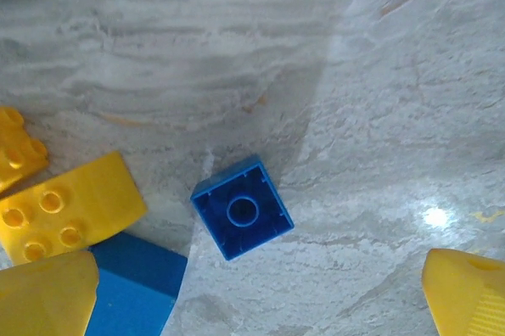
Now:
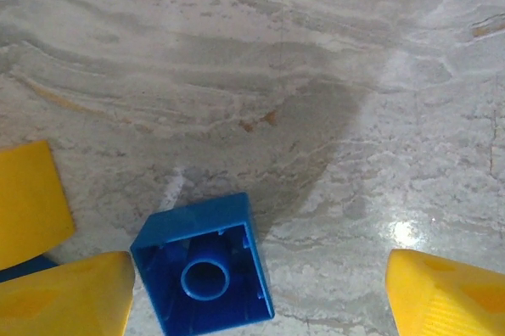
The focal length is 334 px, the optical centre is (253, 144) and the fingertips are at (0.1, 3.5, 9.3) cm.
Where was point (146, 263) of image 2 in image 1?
[202, 207]
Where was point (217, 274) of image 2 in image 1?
[250, 206]
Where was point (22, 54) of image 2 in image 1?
[93, 97]
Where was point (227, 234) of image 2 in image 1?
[250, 178]
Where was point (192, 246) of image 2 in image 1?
[229, 194]
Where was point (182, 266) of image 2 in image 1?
[225, 206]
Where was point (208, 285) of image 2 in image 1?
[245, 215]
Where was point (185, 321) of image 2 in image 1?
[236, 244]
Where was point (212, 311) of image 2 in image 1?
[252, 233]
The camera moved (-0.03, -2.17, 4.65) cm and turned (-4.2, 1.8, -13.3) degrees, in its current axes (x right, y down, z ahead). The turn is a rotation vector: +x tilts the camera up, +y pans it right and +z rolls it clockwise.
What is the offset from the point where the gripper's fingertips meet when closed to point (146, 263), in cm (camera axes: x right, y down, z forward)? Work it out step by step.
Same point in image 1: (202, 207)
Lens distortion: small
With the camera's turn undone = (202, 207) rotated by (4.2, -1.8, 13.3) degrees = (182, 168)
Disparity in y = 168 - 263 = -95 px
Pixels from centre = 168 - 144 = 24 px
Depth = (focal length * move down - pixels from centre * move ahead) / disparity = (334 * (-2.17) - 24 * 4.65) / (-95) = (-724.78 - 111.6) / (-95) = -836.38 / (-95) = 8.8 cm
Right of the camera = (x - centre x) * depth / focal length = (146 - 253) * 8.8 / 334 = -2.8 cm
Down from the camera = (y - centre y) * depth / focal length = (263 - 144) * 8.8 / 334 = 3.1 cm
From the fingertips = (right, down, depth) - fingertips = (-2.8, 3.1, 8.8) - (0.1, 3.5, 9.3) = (-2.9, -0.4, -0.5) cm
Would the fingertips close on that exact spot? maybe
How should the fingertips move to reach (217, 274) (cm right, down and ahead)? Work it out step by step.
Same point in image 1: (250, 206)
Lens distortion: small
With the camera's turn undone = (250, 206) rotated by (4.2, -1.8, 13.3) degrees = (228, 178)
Disparity in y = 178 - 274 = -96 px
Pixels from centre = 178 - 144 = 34 px
Depth = (focal length * move down - pixels from centre * move ahead) / disparity = (334 * (-2.17) - 34 * 4.65) / (-96) = (-724.78 - 158.1) / (-96) = -882.88 / (-96) = 9.2 cm
Right of the camera = (x - centre x) * depth / focal length = (217 - 253) * 9.2 / 334 = -1.0 cm
Down from the camera = (y - centre y) * depth / focal length = (274 - 144) * 9.2 / 334 = 3.6 cm
From the fingertips = (right, down, depth) - fingertips = (-1.0, 3.6, 9.2) - (0.1, 3.5, 9.3) = (-1.1, 0.1, -0.1) cm
Would the fingertips close on that exact spot? yes
